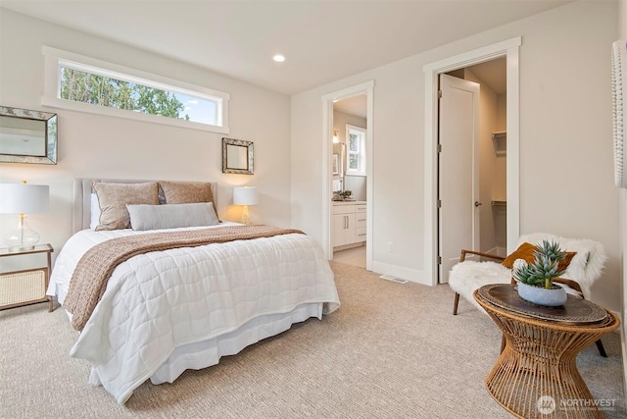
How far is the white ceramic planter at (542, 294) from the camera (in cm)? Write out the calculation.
Edges: (517, 293), (567, 297)
Physical span ≈ 24.7 cm
Span in the image = √((567 - 517)² + (297 - 293)²) = 50 px
Focal length ≈ 300 px
Distance from the camera = focal length × physical span / span in the image = 300 × 24.7 / 50 = 148.2 cm
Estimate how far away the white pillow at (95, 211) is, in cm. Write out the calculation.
Edges: (94, 193), (93, 230)
Physical span ≈ 37.5 cm
Span in the image = √((94 - 93)² + (230 - 193)²) = 37 px
Distance from the camera = focal length × physical span / span in the image = 300 × 37.5 / 37 = 304.1 cm
